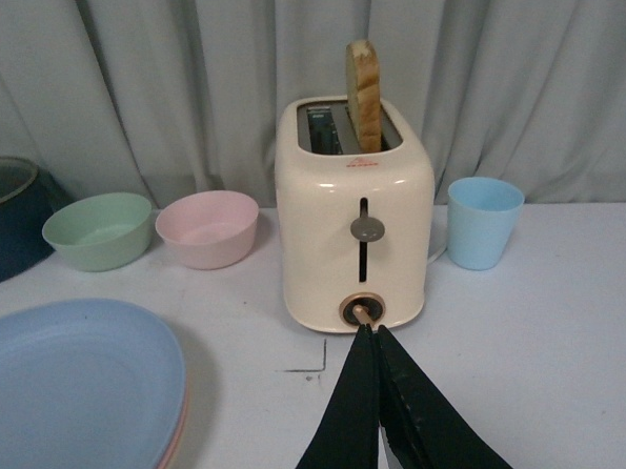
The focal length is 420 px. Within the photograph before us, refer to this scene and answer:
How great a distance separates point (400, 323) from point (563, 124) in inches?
12.70

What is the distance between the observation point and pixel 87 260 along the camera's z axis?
1.528 feet

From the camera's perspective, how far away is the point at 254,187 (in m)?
0.550

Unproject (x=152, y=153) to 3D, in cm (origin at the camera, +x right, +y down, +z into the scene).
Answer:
(-20.2, -10.2, 52.9)

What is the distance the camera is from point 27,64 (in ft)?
1.469

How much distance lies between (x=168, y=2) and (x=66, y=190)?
291 mm

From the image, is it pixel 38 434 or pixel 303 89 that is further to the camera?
pixel 303 89

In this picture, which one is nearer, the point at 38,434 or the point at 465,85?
the point at 38,434

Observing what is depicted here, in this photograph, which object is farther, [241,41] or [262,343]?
[241,41]

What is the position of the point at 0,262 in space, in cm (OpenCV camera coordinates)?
(-34.3, 3.1, 46.3)

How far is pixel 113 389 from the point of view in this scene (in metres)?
0.338

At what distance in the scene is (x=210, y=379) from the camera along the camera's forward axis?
34.9 cm

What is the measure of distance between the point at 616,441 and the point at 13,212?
1.944 feet

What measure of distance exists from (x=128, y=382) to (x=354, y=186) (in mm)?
240

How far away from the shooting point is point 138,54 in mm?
455

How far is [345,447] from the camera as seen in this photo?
64 millimetres

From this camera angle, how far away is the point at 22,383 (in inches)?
13.73

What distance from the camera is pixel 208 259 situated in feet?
1.512

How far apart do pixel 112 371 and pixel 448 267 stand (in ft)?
1.142

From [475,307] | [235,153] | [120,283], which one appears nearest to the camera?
[475,307]

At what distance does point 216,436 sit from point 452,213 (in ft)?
1.006

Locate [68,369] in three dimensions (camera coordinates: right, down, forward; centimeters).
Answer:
(-20.8, 11.5, 35.7)

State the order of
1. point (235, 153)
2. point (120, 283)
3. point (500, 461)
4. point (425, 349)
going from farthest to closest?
1. point (235, 153)
2. point (120, 283)
3. point (425, 349)
4. point (500, 461)
